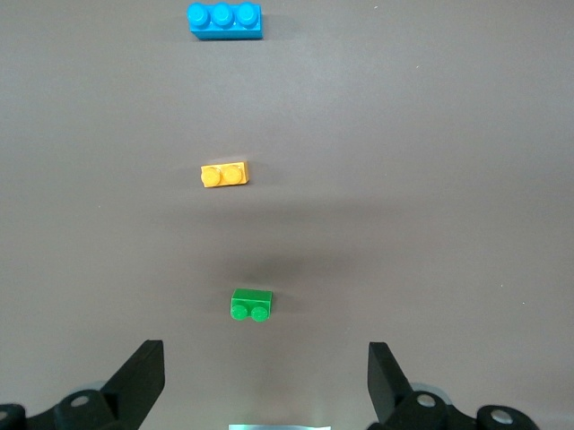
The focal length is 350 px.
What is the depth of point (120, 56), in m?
0.500
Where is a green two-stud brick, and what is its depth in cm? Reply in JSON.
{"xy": [252, 305], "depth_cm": 55.1}
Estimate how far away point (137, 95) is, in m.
0.513
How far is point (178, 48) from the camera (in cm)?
49.6
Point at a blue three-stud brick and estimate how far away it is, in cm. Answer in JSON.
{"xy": [225, 18], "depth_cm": 43.6}
